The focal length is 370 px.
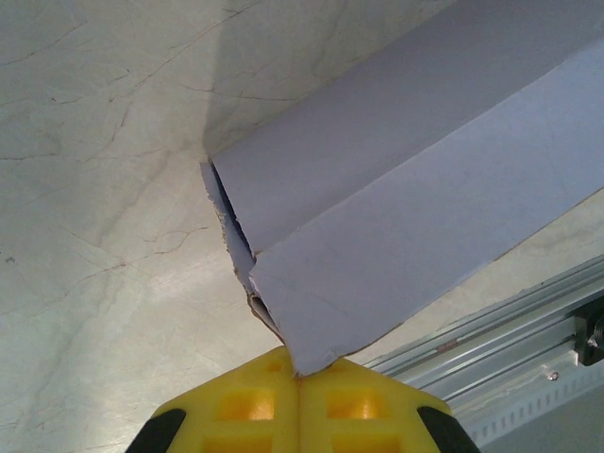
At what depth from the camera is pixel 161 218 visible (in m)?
0.207

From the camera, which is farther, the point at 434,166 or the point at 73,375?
the point at 73,375

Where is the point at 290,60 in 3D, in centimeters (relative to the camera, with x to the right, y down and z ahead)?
(-0.3, -8.9, 19.8)

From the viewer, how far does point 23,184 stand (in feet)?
0.598

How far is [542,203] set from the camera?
0.088m

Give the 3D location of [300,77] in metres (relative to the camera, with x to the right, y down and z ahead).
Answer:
(0.002, -0.082, 0.203)

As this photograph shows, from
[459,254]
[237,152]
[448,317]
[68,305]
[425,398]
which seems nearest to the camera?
[425,398]

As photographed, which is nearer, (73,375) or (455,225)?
(455,225)

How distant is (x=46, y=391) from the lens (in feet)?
0.731

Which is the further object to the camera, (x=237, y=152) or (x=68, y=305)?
(x=68, y=305)

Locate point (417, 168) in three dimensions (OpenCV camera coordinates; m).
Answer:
(0.029, -0.014, 0.090)

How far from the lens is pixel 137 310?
22.2cm

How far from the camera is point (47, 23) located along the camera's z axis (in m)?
0.164

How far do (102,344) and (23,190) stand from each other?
100mm

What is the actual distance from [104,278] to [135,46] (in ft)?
0.410

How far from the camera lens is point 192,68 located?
18.6 cm

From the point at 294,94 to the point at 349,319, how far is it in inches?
6.10

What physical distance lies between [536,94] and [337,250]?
0.214 feet

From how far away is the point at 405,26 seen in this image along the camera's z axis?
209 millimetres

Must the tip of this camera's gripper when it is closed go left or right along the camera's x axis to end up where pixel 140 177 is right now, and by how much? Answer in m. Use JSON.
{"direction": "left", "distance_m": 0.084}

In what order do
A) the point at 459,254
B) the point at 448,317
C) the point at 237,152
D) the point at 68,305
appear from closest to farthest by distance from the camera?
the point at 459,254 < the point at 237,152 < the point at 68,305 < the point at 448,317

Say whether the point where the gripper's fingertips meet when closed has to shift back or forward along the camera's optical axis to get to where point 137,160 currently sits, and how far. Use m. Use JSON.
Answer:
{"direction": "forward", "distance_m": 0.101}

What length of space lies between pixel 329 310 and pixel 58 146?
0.557ft

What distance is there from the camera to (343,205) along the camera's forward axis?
0.289 ft

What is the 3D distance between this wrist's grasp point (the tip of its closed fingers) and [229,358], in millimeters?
174

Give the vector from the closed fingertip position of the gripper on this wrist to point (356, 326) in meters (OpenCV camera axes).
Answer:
(0.012, -0.014, -0.011)

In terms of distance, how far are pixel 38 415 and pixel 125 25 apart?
23.2 centimetres
